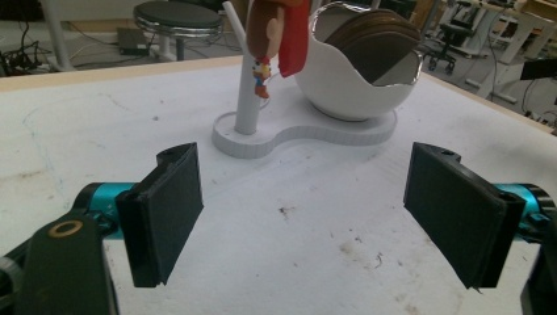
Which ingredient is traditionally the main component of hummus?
Chickpeas
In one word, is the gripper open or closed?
Open
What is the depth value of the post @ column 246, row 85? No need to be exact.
~0.23 meters.
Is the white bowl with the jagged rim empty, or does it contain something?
The bowl contains several brown, rounded, flat objects.
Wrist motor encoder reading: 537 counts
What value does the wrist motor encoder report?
The wrist motor encoder reports 537 counts.
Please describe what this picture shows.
The picture shows a work table seen from between two black gripper fingers, with a small figure hanging from a post on a pale base and a jagged-rimmed white bowl behind it holding brown objects.
